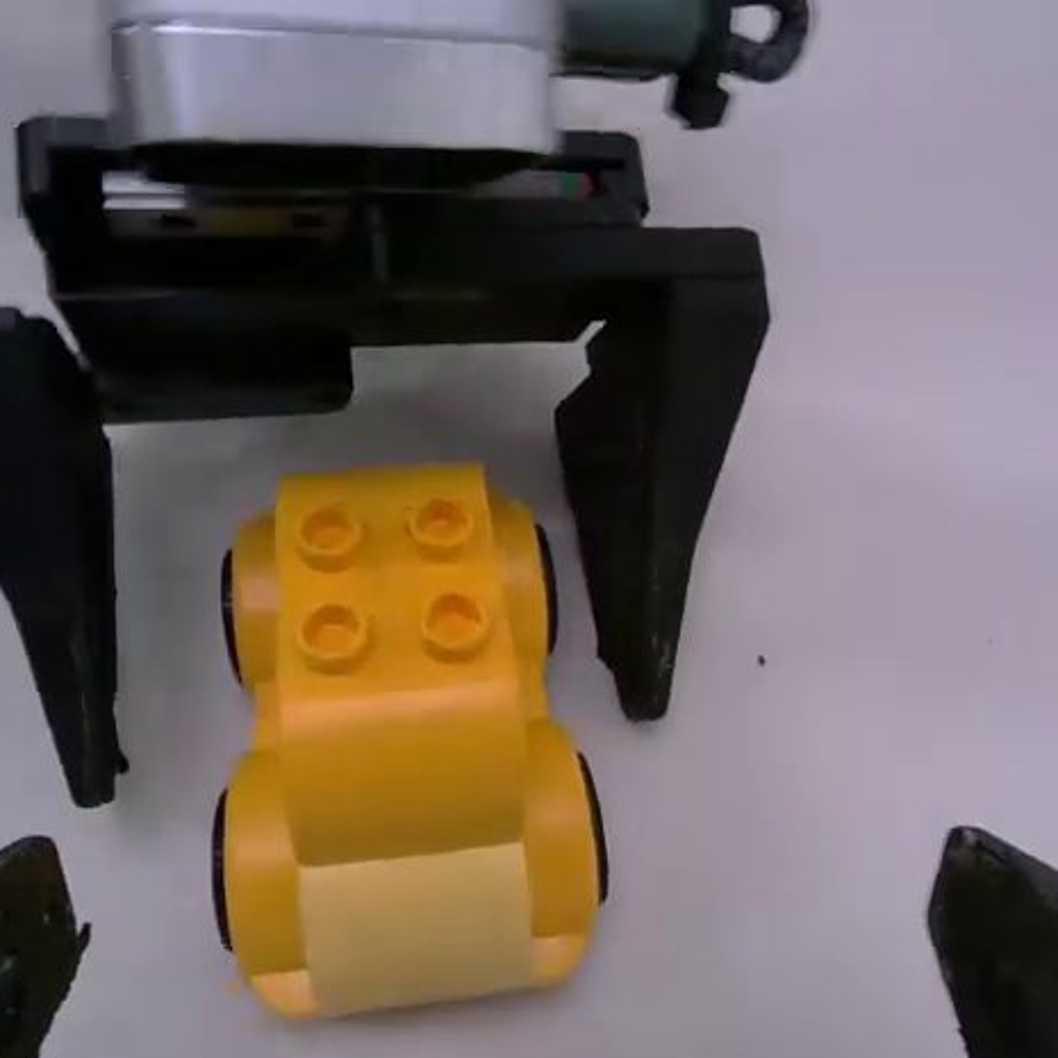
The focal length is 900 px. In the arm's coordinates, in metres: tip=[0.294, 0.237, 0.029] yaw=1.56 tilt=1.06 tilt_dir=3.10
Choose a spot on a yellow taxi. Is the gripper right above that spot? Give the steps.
Yellow taxi: at (399, 754)
Going straight down, the gripper lands at: (488, 954)
Offset right in the picture ≈ -0.012 m
Offset up in the picture ≈ 0.020 m
Picture right, in the arm's axes = (cos(yaw), sin(yaw)) = (cos(1.56), sin(1.56)) = (0.011, 1.000)
Picture up, in the arm's axes = (-sin(yaw), cos(yaw)) = (-1.000, 0.011)
Move = offset right × picture right + offset up × picture up = -0.012 × (0.011, 1.000) + 0.020 × (-1.000, 0.011) = (-0.020, -0.012) m
Goal = tip + move = (0.294, 0.237) + (-0.020, -0.012) = (0.274, 0.225) m
Length of the move = √((-0.020)² + (-0.012)²) = 0.023 m
Lined up (within 0.02 m)? 0.023 ≥ 0.02, so no
